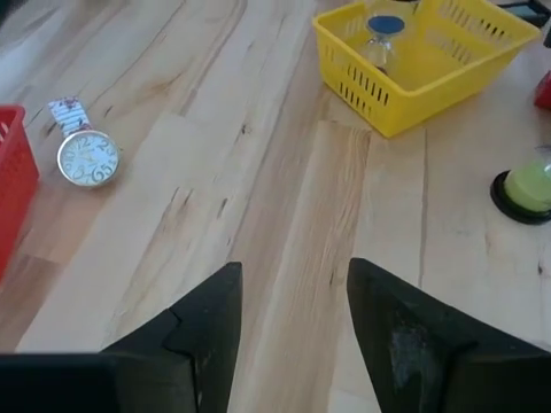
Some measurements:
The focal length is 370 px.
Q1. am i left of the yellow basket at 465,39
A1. yes

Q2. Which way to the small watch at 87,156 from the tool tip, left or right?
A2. Measured against the claw, the small watch at 87,156 lies left.

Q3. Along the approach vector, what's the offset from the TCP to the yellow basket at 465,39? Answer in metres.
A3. In the gripper's forward direction, the gap from the tips to the yellow basket at 465,39 measures 0.274 metres.

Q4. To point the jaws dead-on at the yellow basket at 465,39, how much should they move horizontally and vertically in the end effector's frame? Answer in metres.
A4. The in-plane displacement from the gripper axis to the yellow basket at 465,39 amounts to 0.172 metres to the right and 0.087 metres up.

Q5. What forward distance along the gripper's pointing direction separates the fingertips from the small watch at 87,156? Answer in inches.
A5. The forward offset of the small watch at 87,156 from the gripper's fingertips along the approach axis is 6.3 inches.

